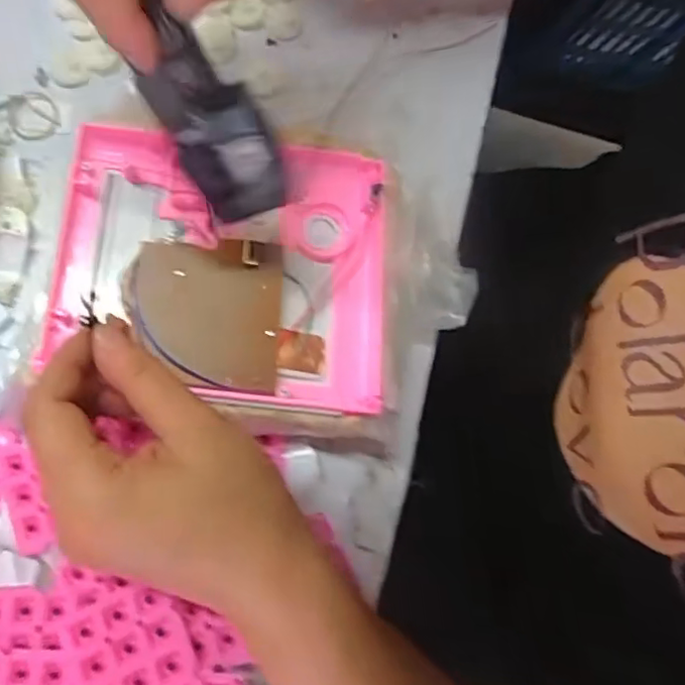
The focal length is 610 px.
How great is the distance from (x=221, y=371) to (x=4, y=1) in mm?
271

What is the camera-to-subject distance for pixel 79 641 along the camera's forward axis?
0.263m

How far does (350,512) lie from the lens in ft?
1.100

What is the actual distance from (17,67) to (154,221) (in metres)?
0.142

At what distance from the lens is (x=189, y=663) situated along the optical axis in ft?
0.922

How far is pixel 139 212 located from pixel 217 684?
0.224 m

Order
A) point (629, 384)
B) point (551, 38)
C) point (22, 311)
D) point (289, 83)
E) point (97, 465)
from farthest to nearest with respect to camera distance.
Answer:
point (551, 38) → point (289, 83) → point (22, 311) → point (629, 384) → point (97, 465)

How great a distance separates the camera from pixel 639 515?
250 millimetres

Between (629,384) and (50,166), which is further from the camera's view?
(50,166)

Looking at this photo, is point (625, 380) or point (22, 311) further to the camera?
point (22, 311)

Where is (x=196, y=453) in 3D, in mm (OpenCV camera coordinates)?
(-55, 39, 221)

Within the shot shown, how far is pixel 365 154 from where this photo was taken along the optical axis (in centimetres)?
32.5

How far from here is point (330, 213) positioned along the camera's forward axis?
0.326 m

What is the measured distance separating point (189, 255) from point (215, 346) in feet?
0.155

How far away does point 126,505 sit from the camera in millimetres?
206

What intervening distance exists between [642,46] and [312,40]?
2.539 ft

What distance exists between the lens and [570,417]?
0.290m

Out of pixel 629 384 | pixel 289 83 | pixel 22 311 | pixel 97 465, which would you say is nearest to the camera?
pixel 97 465

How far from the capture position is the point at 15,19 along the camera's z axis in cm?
31.9

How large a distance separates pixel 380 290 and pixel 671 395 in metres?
0.128

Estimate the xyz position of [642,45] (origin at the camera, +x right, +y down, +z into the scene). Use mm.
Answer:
(421, -441, 954)

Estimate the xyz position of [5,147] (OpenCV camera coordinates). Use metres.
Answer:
(-0.195, -0.112, 0.308)

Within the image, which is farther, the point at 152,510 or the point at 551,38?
the point at 551,38
